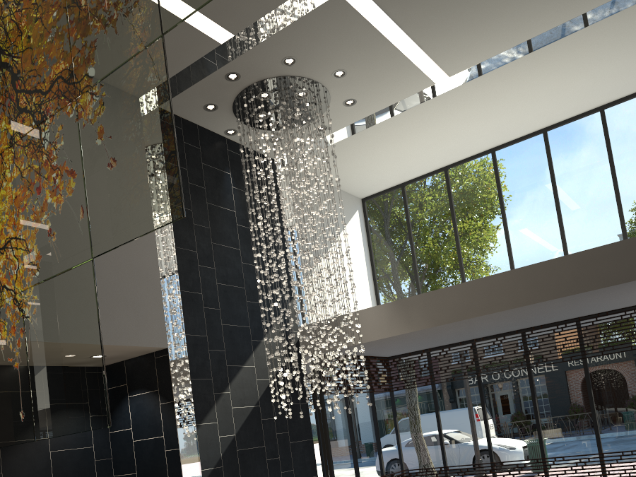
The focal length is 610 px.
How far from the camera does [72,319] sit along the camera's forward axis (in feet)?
6.91

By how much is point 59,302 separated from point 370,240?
32.9ft

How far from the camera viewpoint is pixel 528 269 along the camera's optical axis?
781cm

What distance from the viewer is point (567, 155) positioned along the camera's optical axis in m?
10.2

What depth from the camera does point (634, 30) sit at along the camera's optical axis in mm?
8251

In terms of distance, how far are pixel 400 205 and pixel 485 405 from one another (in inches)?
159

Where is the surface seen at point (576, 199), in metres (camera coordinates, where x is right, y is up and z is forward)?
(4.07, 0.59, 9.93)

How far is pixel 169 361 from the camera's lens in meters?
7.13

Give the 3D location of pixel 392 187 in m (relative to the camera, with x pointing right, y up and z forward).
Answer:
(1.40, 0.91, 11.93)

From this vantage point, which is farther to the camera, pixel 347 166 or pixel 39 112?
pixel 347 166

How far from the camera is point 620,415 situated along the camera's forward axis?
882 cm

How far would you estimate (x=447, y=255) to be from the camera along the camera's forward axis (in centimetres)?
1102

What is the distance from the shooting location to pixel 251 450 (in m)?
7.74

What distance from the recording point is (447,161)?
11.2m

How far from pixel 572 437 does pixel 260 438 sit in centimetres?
497

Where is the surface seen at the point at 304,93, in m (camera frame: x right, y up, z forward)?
(-0.16, 1.74, 8.18)

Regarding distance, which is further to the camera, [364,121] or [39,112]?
[364,121]

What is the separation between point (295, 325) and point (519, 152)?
4740mm

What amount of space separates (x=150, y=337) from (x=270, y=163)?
2570 mm

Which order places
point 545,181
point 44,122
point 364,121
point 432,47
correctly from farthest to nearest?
point 545,181
point 364,121
point 432,47
point 44,122

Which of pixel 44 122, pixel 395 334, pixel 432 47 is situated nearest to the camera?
pixel 44 122

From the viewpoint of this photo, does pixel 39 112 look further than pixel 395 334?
No

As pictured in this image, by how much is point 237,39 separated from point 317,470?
228 inches
